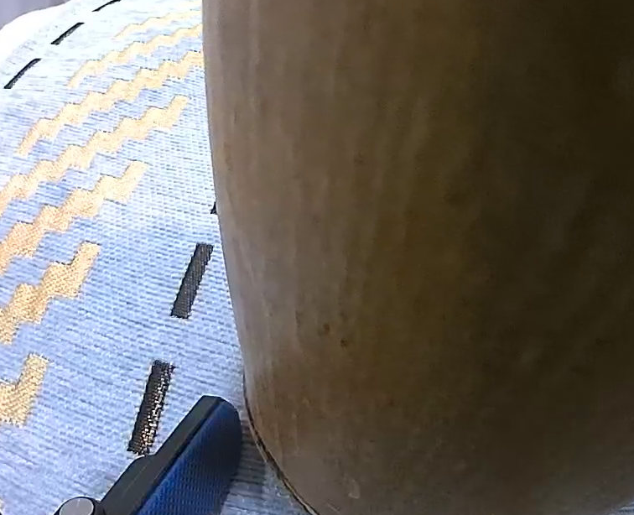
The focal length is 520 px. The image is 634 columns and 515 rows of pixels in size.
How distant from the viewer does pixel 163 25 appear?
0.238 metres

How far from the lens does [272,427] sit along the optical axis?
91 millimetres

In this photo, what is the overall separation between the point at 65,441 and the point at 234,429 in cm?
4.5

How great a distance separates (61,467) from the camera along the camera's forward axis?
0.107 metres

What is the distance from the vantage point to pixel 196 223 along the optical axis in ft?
0.521

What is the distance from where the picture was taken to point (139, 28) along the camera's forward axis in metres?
0.235

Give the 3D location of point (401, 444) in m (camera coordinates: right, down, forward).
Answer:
(0.010, 0.023, 0.060)

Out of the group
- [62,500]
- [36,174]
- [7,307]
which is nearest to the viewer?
[62,500]

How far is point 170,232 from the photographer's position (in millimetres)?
156

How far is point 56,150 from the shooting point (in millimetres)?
175

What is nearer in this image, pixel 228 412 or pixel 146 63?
pixel 228 412

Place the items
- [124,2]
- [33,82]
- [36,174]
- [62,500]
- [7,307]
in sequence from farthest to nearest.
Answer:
[124,2], [33,82], [36,174], [7,307], [62,500]

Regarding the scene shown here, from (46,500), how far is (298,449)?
7.1cm

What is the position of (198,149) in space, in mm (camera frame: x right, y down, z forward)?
(-44, -38, 179)

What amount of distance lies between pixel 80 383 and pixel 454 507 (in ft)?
0.327

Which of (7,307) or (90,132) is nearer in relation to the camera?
(7,307)

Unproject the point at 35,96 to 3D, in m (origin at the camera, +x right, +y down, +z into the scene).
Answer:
(-0.127, -0.067, 0.193)

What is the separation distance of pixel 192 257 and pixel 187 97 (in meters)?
0.081

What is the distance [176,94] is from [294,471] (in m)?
0.161

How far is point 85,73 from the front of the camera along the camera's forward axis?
0.205m

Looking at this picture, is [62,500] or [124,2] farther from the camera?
[124,2]

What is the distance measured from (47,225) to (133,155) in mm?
41

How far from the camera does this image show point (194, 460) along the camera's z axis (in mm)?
96
